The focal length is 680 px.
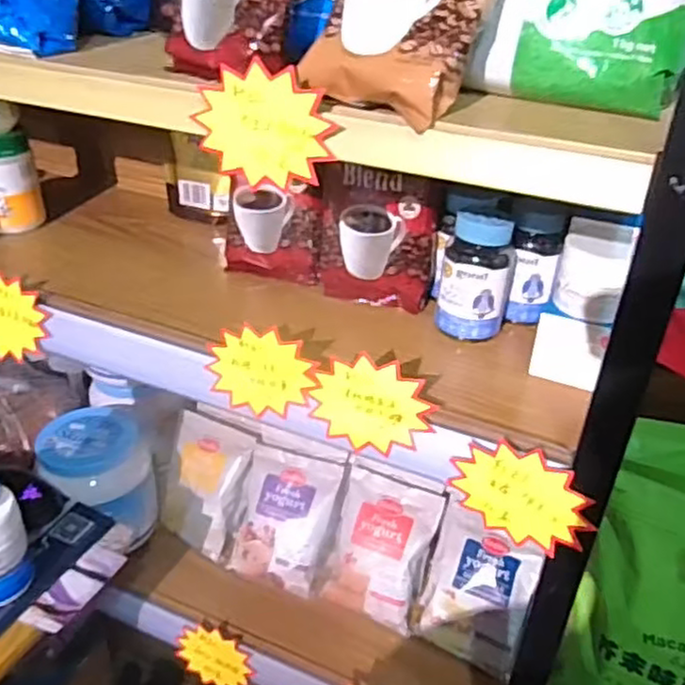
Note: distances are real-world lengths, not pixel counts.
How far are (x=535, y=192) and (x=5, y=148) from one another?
0.591 metres

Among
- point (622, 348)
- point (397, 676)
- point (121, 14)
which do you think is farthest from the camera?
point (397, 676)

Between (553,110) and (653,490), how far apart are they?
13.27 inches

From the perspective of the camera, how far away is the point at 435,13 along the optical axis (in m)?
0.415

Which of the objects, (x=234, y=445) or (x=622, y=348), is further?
(x=234, y=445)

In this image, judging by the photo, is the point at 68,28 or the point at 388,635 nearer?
the point at 68,28

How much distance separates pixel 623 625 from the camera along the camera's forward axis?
58.0 cm

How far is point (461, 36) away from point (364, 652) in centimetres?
64.4

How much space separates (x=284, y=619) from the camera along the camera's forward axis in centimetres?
79.8

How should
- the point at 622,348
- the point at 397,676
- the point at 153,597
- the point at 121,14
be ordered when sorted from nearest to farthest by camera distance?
1. the point at 622,348
2. the point at 121,14
3. the point at 397,676
4. the point at 153,597

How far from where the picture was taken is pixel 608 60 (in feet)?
1.383

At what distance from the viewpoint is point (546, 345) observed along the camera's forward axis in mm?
561

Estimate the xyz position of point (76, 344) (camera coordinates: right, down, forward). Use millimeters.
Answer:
(-252, 2, 643)

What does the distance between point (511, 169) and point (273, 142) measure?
15.6 centimetres

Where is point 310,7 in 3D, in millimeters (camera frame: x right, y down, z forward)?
(-23, -246, 498)

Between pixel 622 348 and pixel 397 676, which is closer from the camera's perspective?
pixel 622 348

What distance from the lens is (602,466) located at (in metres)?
0.462

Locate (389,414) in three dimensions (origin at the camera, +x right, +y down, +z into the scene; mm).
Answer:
(37, 56, 528)

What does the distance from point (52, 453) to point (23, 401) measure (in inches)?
4.08

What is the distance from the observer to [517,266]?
62.3 cm

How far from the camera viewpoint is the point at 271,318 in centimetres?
65.3

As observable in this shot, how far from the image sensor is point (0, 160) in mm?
732

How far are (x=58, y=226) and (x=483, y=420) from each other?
1.824ft
